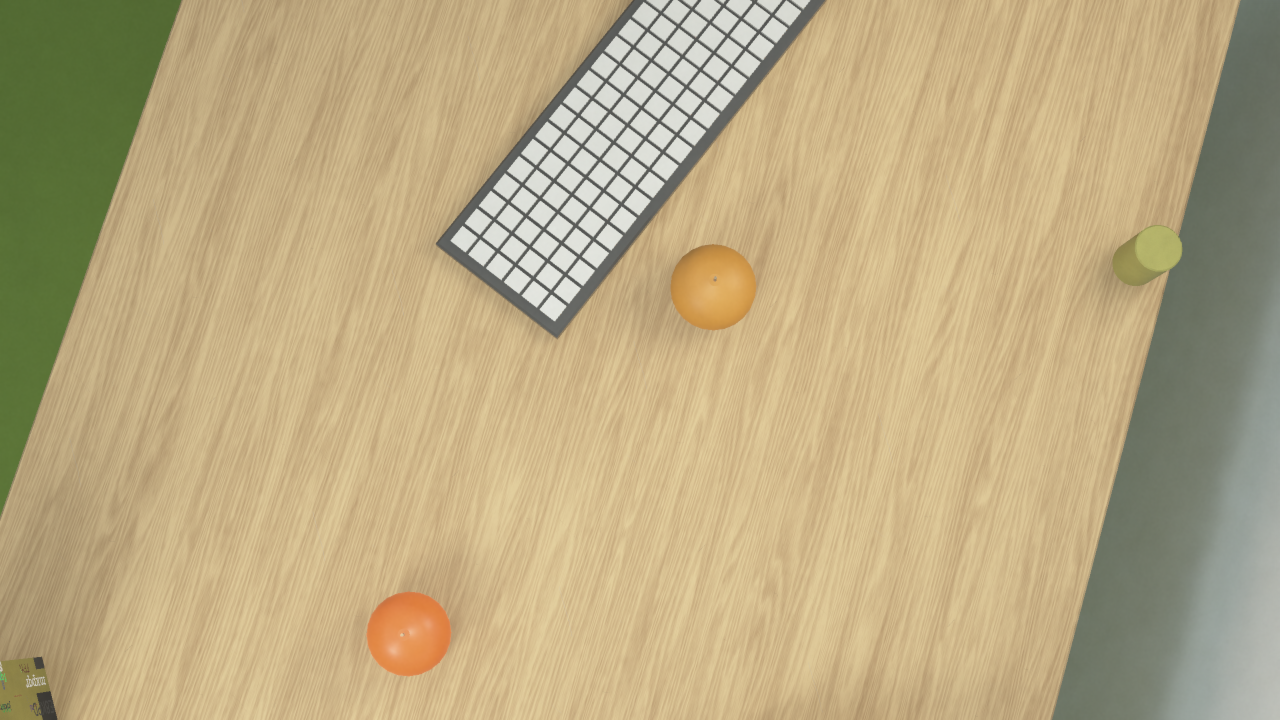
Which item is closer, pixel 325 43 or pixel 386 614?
pixel 386 614

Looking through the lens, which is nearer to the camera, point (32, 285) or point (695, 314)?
point (695, 314)

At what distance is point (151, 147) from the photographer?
1.433 m

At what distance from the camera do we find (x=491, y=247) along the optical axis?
1407 mm

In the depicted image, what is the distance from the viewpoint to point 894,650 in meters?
1.376

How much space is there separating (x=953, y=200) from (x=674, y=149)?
241 millimetres

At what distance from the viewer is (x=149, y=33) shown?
210.5 centimetres

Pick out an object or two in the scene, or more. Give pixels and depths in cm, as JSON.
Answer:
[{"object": "cylinder", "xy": [1147, 255], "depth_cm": 135.2}]

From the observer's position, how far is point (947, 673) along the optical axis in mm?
1373

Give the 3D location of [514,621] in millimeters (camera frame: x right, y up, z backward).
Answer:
(-103, -215, -1379)

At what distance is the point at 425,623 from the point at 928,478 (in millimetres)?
429

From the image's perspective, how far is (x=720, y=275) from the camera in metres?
1.352

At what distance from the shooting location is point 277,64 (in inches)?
56.82

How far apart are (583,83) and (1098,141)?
442 mm

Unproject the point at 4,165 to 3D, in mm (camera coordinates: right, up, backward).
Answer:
(-788, 241, -2082)

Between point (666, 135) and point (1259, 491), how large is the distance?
575 mm

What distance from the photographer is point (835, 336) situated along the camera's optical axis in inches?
55.55

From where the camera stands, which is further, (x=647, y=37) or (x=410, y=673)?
(x=647, y=37)
